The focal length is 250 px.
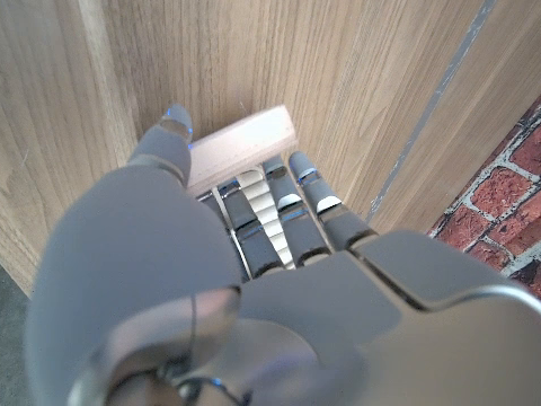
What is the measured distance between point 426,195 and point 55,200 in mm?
560

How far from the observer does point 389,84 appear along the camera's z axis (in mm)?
277

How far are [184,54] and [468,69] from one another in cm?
33.2

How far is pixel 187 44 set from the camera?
159 mm

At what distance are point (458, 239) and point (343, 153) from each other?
46.3cm

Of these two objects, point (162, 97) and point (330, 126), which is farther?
point (330, 126)

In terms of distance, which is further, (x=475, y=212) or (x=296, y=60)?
(x=475, y=212)

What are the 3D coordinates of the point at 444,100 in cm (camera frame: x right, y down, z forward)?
(21.2, -11.6, 34.5)

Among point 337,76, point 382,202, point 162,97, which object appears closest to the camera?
point 162,97

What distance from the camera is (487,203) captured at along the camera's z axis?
1.807 feet

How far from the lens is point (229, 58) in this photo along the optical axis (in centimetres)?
17.8

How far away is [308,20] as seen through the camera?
19.3 centimetres

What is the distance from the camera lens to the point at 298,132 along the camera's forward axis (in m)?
0.254

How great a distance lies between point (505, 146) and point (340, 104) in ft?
1.401

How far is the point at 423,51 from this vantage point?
27.3 cm

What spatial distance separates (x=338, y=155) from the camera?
30.7cm

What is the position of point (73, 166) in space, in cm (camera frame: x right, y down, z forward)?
(-14.1, -2.4, 16.4)
